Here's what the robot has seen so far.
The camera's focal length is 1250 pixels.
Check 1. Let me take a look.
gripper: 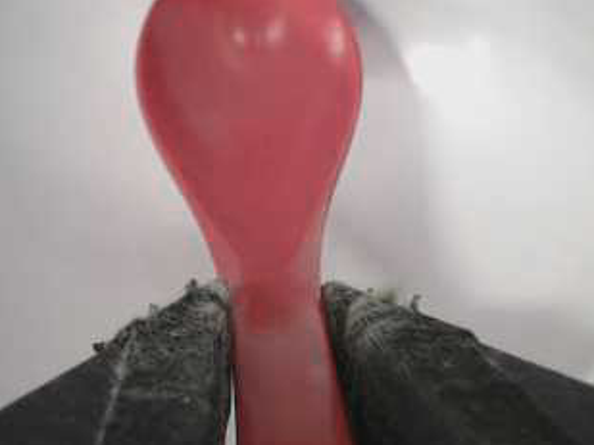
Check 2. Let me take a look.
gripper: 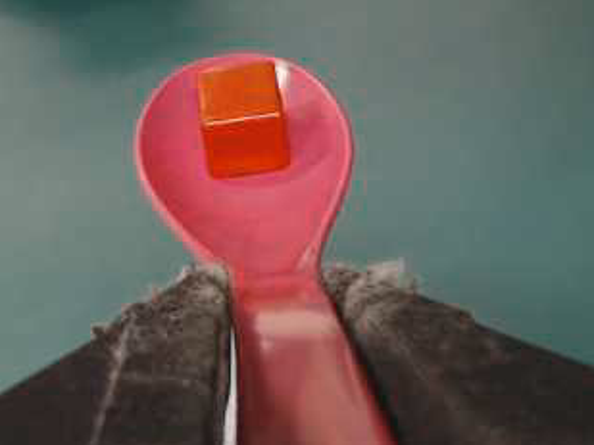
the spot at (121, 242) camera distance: 46.3 centimetres
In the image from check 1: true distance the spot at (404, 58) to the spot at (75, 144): 6.2 centimetres
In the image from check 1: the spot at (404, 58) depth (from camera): 23.1 centimetres
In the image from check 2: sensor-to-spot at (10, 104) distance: 52.9 centimetres
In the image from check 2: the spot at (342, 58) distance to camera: 52.1 centimetres
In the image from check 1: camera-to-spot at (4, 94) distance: 22.3 centimetres
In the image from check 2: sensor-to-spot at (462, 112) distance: 48.9 centimetres
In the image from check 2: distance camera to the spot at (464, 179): 46.5 centimetres
